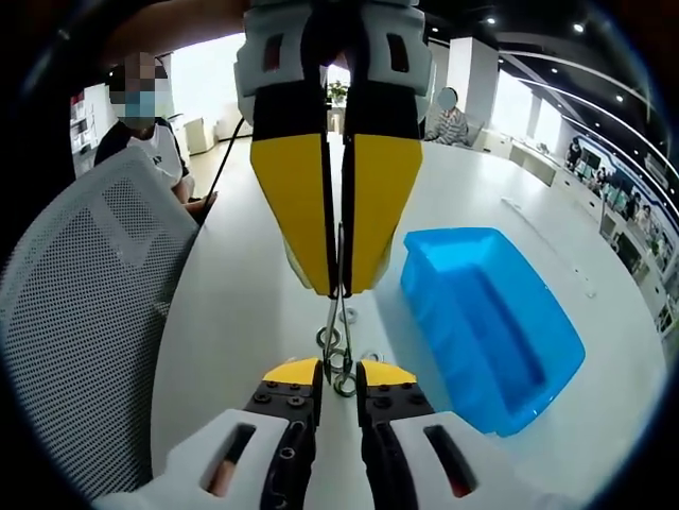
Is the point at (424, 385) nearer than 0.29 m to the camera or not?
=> yes
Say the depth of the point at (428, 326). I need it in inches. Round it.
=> 6 in
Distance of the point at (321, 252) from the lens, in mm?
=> 62 mm
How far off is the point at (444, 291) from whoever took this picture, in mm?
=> 134 mm
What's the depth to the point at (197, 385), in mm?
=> 120 mm
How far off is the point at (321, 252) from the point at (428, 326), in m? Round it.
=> 0.13 m
